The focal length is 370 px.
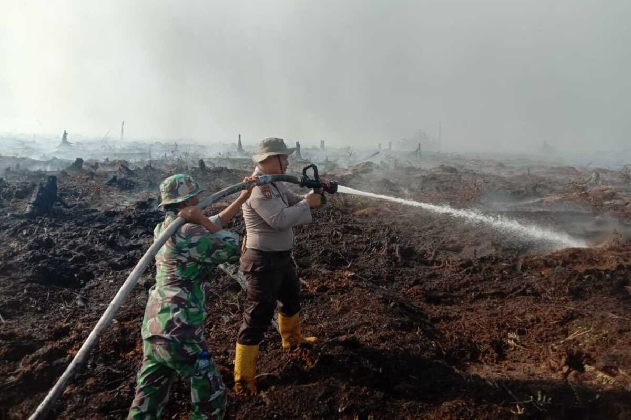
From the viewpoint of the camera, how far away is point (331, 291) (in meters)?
4.91

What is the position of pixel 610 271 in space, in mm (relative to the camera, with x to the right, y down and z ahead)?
(4129, 857, 5129)

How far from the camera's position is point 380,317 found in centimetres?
404

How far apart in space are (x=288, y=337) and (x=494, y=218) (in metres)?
7.65

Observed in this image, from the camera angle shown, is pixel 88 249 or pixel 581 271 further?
pixel 88 249

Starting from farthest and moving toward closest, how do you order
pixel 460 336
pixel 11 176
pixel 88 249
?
pixel 11 176, pixel 88 249, pixel 460 336

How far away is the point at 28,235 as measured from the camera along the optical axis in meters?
7.71

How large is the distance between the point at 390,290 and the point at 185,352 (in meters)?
3.61

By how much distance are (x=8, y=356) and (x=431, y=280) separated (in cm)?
530

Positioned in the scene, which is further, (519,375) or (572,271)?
(572,271)

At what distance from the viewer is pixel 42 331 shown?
4172 millimetres

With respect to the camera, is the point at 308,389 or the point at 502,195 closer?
the point at 308,389

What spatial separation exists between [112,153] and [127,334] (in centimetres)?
3098

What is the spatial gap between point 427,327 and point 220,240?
2.76m

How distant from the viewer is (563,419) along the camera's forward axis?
2686 millimetres

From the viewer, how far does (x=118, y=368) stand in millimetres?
3404

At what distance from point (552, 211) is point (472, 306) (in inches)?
248

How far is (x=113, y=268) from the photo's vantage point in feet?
20.6

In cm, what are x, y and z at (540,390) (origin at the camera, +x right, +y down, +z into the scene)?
(177, 142, 289)

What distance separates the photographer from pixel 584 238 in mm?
7715

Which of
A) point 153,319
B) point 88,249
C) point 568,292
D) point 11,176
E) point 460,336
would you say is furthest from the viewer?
point 11,176

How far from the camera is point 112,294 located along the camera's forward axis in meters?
5.25

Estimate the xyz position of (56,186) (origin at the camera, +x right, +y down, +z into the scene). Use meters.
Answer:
(-6.95, -0.64, 9.84)
